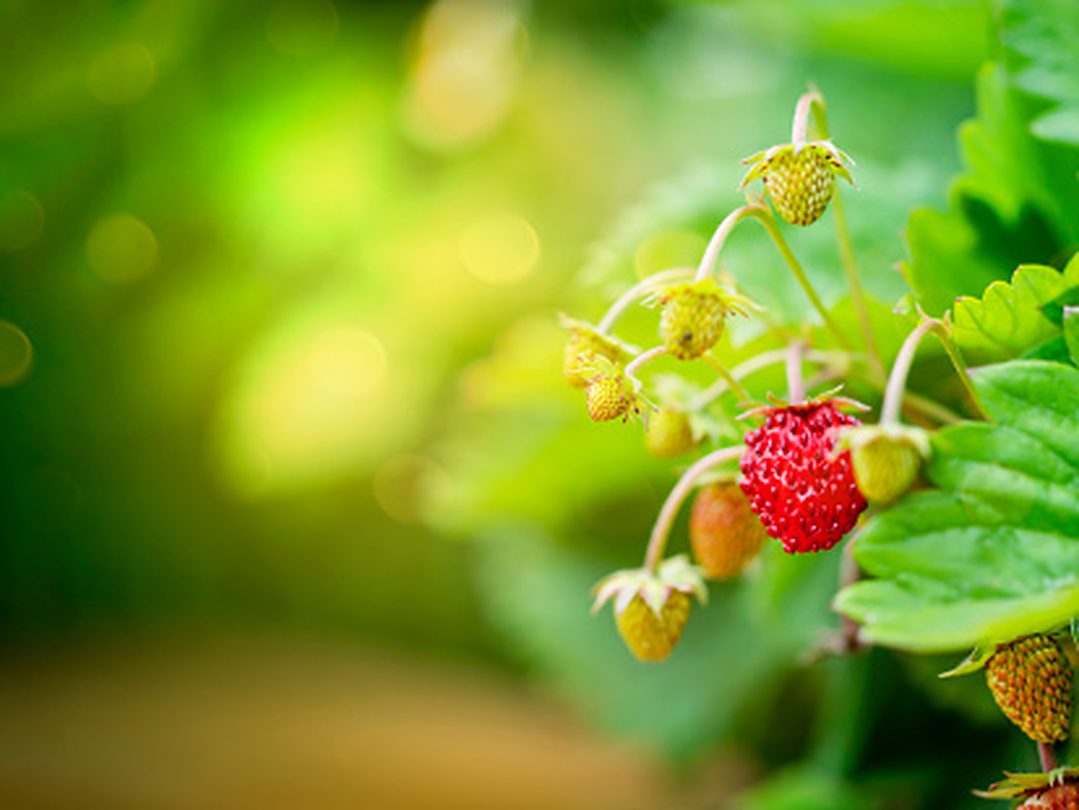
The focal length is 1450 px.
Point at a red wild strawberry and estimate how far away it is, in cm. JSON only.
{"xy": [801, 477], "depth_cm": 14.6}
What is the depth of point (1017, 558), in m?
0.135
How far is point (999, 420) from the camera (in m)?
0.142
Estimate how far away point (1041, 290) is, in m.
0.151
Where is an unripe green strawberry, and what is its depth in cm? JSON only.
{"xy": [801, 178], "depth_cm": 14.9}
